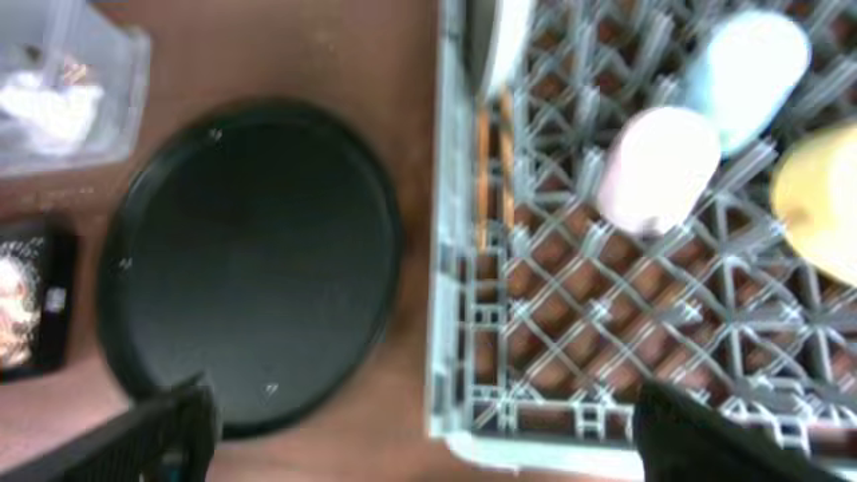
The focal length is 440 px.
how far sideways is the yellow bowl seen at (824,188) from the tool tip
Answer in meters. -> 0.250 meters to the right to line up with the yellow bowl seen at (824,188).
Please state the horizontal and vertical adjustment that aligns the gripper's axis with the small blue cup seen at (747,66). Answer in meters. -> To line the gripper up with the small blue cup seen at (747,66) in its own frame, it should move 0.206 meters to the right and 0.058 meters up.
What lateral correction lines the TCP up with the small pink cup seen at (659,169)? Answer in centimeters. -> Maybe 14.9 centimeters to the right.
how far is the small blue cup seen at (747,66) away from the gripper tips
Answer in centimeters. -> It measures 31.3 centimeters.
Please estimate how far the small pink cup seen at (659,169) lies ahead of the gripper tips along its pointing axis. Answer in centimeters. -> Something like 20.0 centimeters.
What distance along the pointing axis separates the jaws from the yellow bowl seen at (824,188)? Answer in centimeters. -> Looks like 19.0 centimeters.
